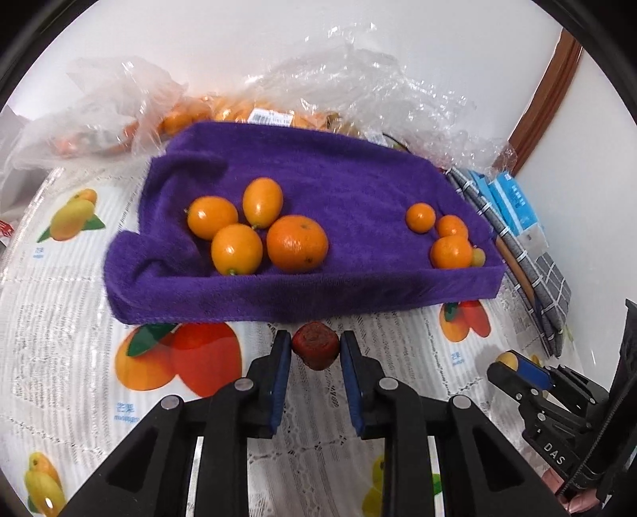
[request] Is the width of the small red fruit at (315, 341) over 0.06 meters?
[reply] No.
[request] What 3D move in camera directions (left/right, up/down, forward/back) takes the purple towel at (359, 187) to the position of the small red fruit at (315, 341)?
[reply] 0.051 meters to the left, 0.131 meters down, 0.151 meters back.
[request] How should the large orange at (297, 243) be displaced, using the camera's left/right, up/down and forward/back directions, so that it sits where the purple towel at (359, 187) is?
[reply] 0.062 meters to the right, 0.080 meters up, 0.110 meters forward.
